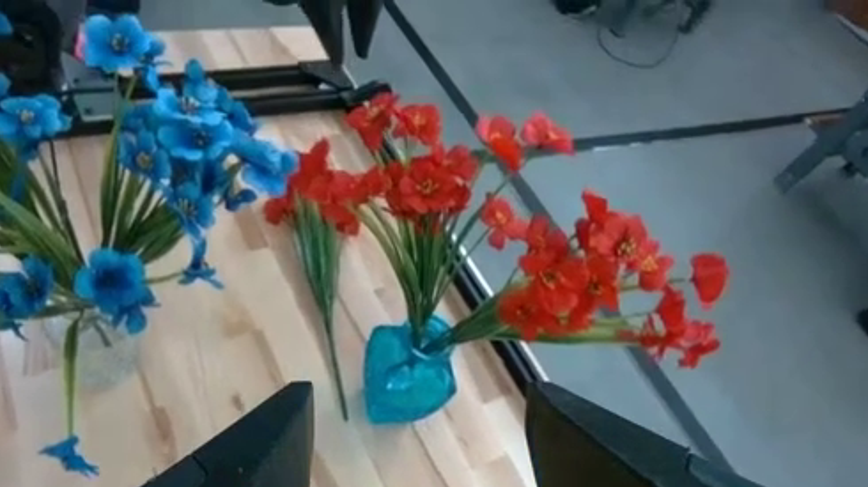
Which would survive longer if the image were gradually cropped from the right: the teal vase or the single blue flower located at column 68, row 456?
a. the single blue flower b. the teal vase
a. the single blue flower

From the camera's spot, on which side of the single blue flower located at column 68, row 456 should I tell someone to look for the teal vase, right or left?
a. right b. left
a. right

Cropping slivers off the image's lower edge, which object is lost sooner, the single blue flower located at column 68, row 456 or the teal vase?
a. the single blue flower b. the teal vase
a. the single blue flower

